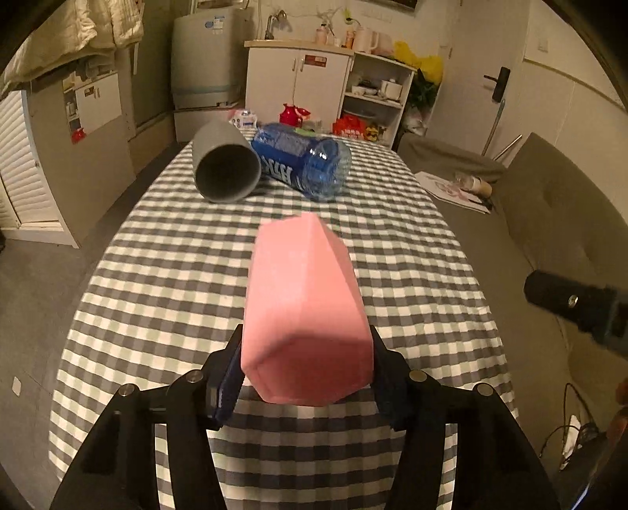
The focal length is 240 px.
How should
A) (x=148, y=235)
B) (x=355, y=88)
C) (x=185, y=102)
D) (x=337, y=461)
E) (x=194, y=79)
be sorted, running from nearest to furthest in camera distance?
(x=337, y=461), (x=148, y=235), (x=194, y=79), (x=185, y=102), (x=355, y=88)

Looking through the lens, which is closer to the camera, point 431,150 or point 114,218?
point 431,150

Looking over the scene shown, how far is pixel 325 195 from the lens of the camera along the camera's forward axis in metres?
0.262

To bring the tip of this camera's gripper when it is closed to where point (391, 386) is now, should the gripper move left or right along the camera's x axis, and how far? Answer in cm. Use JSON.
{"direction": "right", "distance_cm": 3.0}

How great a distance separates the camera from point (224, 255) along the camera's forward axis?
7.82 inches

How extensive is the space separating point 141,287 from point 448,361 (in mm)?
254

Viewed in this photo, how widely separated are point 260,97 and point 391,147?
1.129 metres

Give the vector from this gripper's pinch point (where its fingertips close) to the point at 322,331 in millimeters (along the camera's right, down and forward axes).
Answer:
(6, -13, -49)

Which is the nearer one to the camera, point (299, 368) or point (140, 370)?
point (299, 368)

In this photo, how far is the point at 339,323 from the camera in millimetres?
84

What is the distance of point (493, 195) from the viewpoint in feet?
2.698

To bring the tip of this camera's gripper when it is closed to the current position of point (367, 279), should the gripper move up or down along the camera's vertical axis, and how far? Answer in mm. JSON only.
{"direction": "up", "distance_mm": 25}

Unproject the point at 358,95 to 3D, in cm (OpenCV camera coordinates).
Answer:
(40.5, -130.4, 144.3)

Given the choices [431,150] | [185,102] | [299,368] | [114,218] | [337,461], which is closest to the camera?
[299,368]

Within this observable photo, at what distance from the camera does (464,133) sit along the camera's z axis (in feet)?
3.867

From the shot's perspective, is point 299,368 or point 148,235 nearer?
point 299,368

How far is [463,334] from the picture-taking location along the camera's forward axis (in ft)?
0.566

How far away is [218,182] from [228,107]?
5.292ft

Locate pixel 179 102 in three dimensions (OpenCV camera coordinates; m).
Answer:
(-0.930, -1.224, 1.294)

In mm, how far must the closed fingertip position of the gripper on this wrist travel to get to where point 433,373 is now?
107

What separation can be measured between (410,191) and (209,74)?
1.682 metres

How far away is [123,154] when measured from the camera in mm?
957

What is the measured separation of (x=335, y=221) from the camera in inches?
9.67

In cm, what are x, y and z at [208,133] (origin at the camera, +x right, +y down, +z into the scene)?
(-10.8, -15.1, 22.5)

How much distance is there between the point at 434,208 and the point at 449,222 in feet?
1.517

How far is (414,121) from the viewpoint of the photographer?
1671 millimetres

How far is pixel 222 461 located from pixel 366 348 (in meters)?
0.108
